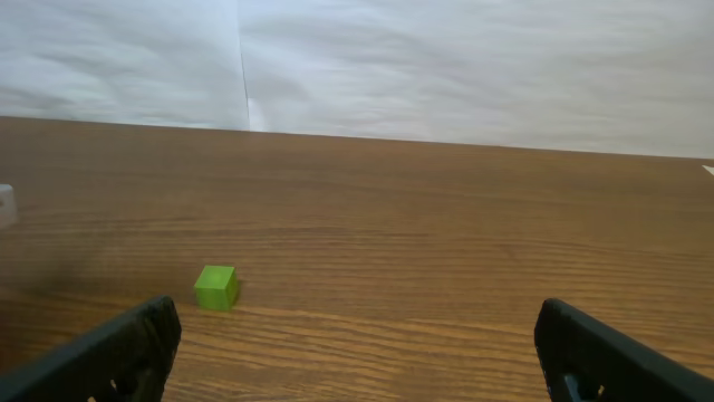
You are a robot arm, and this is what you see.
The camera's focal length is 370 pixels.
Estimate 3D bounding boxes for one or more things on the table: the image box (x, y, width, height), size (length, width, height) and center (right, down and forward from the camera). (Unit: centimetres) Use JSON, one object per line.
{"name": "green cube", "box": [194, 266, 45, 44], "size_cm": [2.9, 2.6, 2.7], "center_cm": [-12.0, 7.7, 31.6]}

